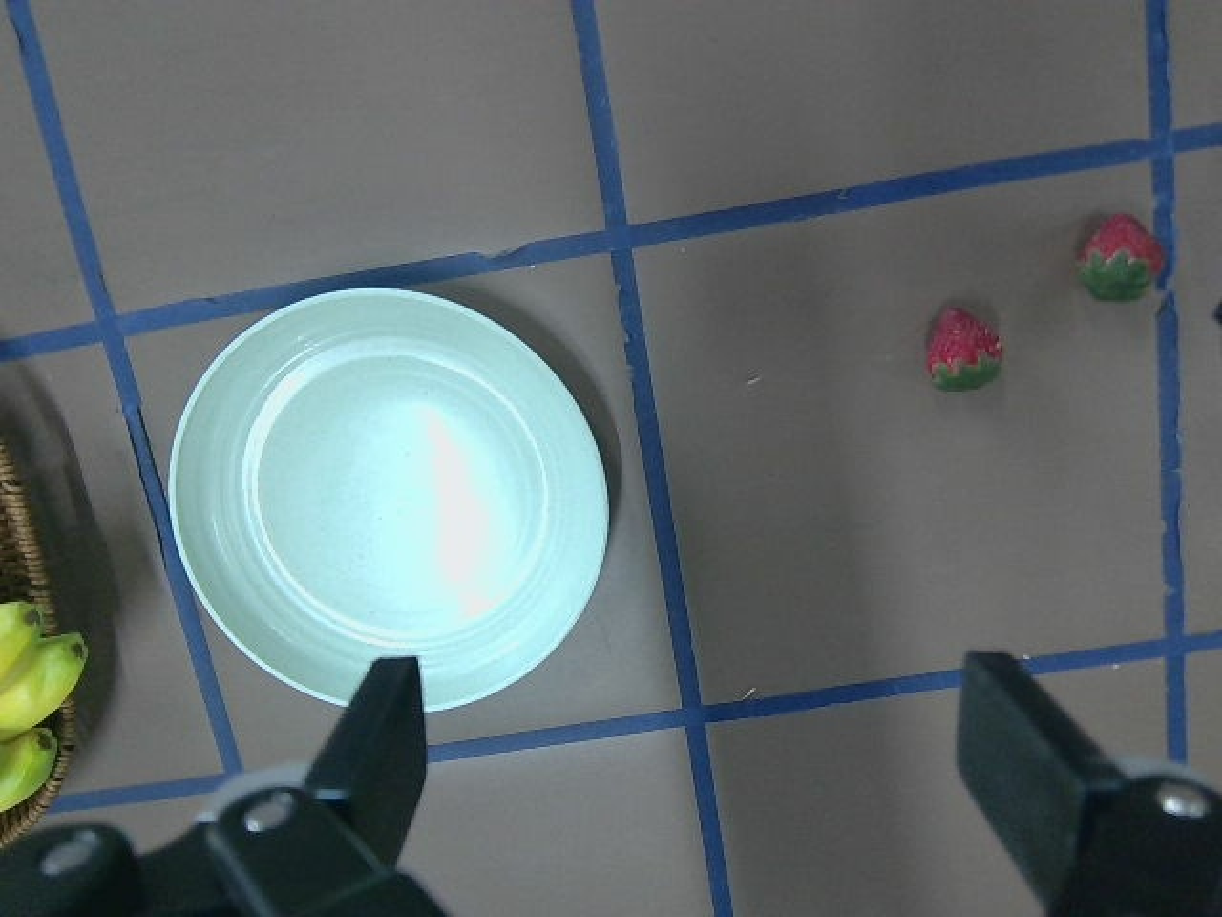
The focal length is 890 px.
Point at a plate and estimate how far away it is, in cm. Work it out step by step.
Pixel: (388, 482)
Edge pixels: (171, 484), (607, 512)
Span in the image = √((607 - 171)² + (512 - 484)²) = 437 px
True span ≈ 19.8 cm
Distance from the camera = focal length × true span / span in the image = 890 × 19.8 / 437 = 40.3 cm
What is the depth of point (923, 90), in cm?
38.4
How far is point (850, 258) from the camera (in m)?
0.399
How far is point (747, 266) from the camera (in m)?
0.401
